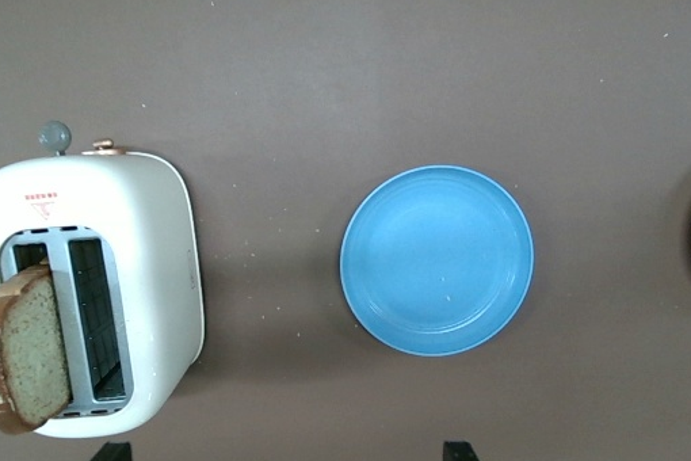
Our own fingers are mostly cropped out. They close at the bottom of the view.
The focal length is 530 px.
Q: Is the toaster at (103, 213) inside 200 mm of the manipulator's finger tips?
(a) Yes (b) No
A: b
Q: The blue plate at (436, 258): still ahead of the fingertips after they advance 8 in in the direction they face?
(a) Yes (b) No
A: a
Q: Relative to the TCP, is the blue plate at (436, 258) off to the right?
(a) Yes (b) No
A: a
